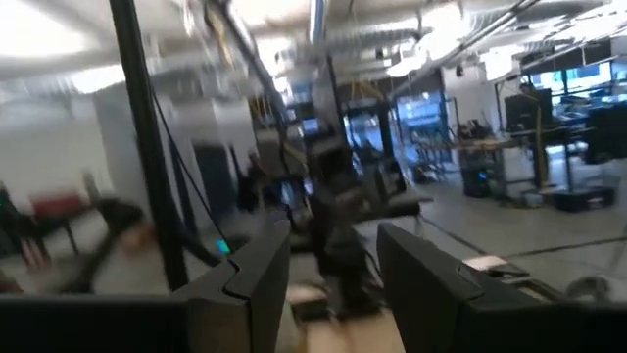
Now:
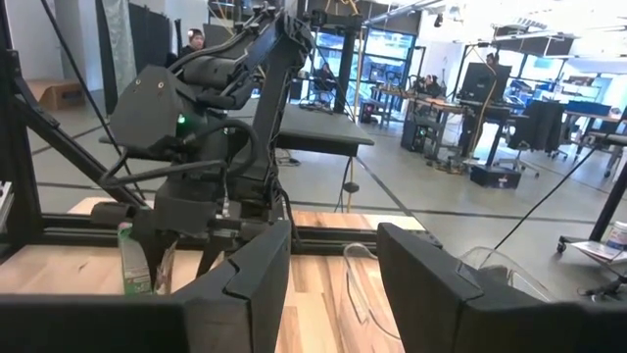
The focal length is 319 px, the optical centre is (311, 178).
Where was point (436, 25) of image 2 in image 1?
[458, 75]
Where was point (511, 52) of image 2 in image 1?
[547, 73]
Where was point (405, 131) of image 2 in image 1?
[465, 180]
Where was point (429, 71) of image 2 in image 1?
[468, 116]
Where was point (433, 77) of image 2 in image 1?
[474, 122]
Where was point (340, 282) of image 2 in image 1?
hidden
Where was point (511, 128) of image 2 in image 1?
[581, 145]
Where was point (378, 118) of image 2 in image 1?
[432, 174]
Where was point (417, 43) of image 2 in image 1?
[447, 96]
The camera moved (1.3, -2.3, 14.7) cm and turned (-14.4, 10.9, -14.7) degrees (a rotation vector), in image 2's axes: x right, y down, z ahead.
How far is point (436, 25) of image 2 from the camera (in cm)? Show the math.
Match in image 1: (458, 75)
Lens distortion: small
Corrected for the turn = (458, 75) rotated by (14.4, -10.9, 14.7) degrees = (432, 26)
Disparity in x = 432 − 436 = -4 px, too small to triangulate
Estimated depth ≈ 470.8 cm
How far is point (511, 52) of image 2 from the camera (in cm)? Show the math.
Match in image 1: (547, 73)
Lens distortion: small
Corrected for the turn = (547, 73) rotated by (14.4, -10.9, 14.7) degrees = (507, 52)
Disparity in x = 507 − 511 = -4 px, too small to triangulate
Estimated depth ≈ 464.0 cm
